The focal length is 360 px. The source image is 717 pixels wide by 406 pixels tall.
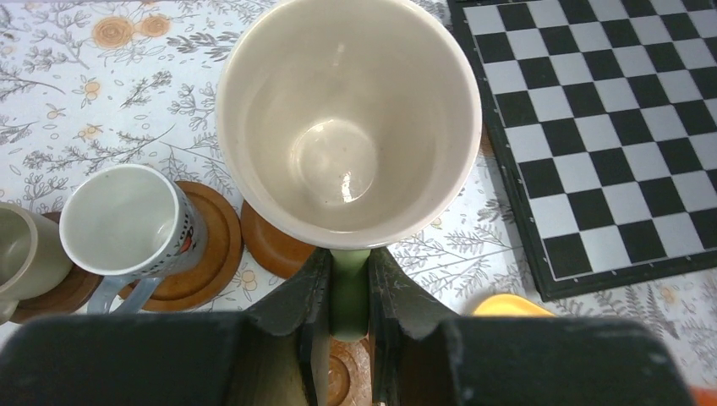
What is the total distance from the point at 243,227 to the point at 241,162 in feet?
0.68

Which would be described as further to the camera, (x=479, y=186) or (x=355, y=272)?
(x=479, y=186)

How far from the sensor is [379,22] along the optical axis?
0.394ft

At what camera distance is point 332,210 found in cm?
15.8

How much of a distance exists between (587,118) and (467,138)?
302 millimetres

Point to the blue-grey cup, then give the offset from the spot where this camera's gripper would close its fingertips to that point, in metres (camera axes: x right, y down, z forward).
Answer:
(125, 218), offset (-0.163, -0.011, 0.104)

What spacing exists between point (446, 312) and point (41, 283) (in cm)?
30.4

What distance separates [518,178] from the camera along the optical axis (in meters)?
0.32

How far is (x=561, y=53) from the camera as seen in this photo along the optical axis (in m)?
0.37

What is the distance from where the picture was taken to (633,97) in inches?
14.03

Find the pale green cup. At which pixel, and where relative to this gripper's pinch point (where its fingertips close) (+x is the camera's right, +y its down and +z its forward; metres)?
(348, 118), offset (-0.003, -0.059, 0.016)

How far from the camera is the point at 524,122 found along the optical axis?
1.114 feet

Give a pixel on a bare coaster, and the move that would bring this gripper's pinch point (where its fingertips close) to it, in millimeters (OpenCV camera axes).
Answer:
(270, 247), offset (-71, 15, 150)

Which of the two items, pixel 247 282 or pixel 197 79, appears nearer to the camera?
pixel 247 282

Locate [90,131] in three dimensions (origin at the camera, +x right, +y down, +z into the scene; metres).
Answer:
(-0.248, -0.069, 0.330)

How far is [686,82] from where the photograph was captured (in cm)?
36.6

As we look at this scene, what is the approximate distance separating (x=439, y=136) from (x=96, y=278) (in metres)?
0.30

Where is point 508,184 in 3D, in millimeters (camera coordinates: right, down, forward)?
(131, -20, 320)

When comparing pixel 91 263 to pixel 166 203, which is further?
pixel 166 203

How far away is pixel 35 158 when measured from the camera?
320 millimetres
